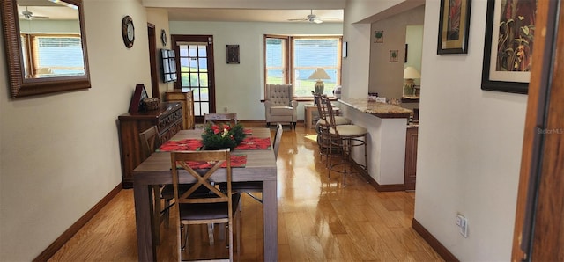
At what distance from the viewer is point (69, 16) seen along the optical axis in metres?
3.03

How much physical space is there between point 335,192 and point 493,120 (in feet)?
7.11

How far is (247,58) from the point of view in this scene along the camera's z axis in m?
8.37

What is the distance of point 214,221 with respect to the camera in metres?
2.25

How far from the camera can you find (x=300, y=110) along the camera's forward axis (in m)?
8.64

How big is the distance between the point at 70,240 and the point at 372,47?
4.44 meters

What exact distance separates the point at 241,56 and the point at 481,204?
6904 millimetres

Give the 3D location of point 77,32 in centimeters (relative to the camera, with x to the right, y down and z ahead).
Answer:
(-176, -85, 315)

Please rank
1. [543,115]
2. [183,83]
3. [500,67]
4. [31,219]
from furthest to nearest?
[183,83] → [31,219] → [500,67] → [543,115]

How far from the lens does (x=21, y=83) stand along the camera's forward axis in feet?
7.68

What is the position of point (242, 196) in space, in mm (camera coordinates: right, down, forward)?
(-404, 676, 3787)

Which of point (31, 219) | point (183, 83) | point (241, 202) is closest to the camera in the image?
point (31, 219)

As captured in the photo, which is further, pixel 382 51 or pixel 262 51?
pixel 262 51

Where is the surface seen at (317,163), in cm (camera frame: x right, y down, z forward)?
(50, 46, 511)

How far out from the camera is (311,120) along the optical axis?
7.93m

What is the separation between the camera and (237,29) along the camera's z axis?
324 inches

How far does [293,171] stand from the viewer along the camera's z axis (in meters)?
4.77

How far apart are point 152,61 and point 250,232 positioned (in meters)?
3.95

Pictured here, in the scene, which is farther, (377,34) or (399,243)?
(377,34)

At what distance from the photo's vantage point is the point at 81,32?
3.22 m

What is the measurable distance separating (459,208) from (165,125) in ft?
10.6

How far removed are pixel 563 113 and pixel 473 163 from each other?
1.67m

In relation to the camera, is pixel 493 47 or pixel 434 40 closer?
pixel 493 47
